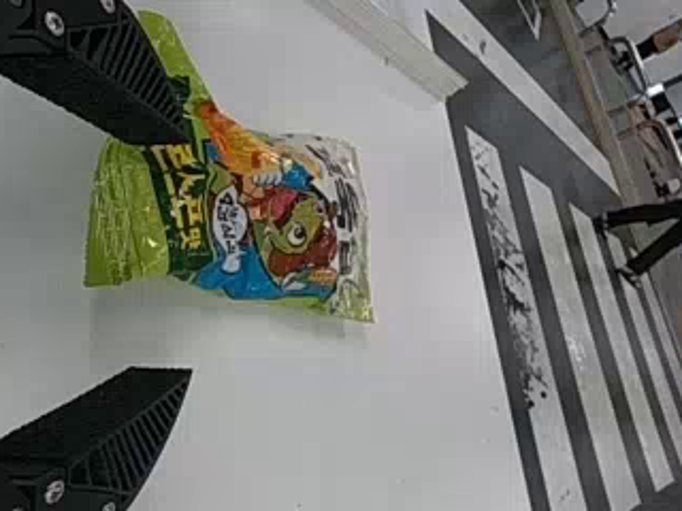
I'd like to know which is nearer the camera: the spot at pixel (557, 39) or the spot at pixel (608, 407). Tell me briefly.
the spot at pixel (608, 407)
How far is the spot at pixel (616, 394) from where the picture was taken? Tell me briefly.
Looks like 315 cm.
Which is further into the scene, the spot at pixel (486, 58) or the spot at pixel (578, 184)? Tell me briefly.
That's the spot at pixel (578, 184).
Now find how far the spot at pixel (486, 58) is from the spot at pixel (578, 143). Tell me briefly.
I get 208 cm.
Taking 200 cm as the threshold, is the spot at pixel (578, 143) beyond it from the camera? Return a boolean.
true
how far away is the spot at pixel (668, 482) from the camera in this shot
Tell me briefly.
Its depth is about 335 cm.
